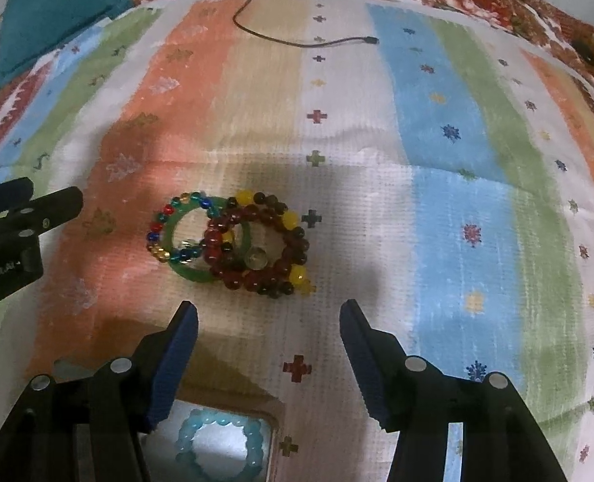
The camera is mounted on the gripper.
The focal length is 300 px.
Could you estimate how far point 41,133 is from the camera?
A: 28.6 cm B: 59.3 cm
A
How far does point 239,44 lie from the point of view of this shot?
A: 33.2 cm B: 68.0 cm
A
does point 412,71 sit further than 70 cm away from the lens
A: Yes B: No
B
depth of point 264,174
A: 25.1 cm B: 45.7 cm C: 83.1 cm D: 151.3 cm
A
